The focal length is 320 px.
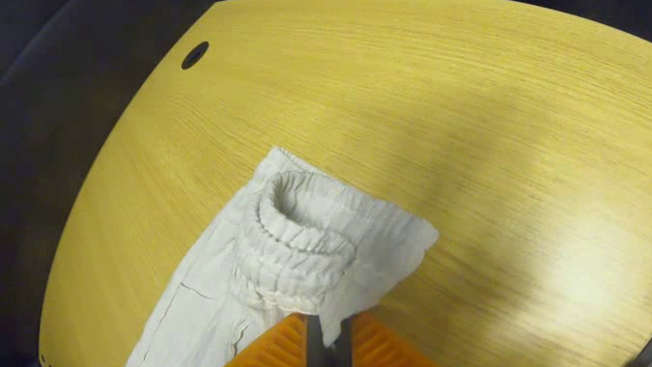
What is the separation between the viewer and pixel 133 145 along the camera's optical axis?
1.216 feet

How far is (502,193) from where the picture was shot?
0.449 ft

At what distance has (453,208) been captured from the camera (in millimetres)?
146

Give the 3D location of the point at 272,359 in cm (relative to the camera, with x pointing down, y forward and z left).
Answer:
(7.1, 9.2, 1.9)

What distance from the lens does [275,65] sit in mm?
283

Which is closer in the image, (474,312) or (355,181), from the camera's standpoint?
(474,312)

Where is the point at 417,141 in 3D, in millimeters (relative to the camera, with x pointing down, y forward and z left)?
(-28, 173, -54)

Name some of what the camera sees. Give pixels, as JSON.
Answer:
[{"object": "gathered elastic waist", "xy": [305, 228]}]

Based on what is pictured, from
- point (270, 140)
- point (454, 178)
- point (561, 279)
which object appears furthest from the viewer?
point (270, 140)

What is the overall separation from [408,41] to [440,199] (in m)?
0.15

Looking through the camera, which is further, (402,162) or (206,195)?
(206,195)

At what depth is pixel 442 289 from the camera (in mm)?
132

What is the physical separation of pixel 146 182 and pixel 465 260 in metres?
0.33

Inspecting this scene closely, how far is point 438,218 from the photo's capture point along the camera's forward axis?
0.15 m

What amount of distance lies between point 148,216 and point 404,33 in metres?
0.31

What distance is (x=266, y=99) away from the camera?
0.862ft

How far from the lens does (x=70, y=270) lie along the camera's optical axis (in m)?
0.35

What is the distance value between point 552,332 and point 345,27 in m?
0.31
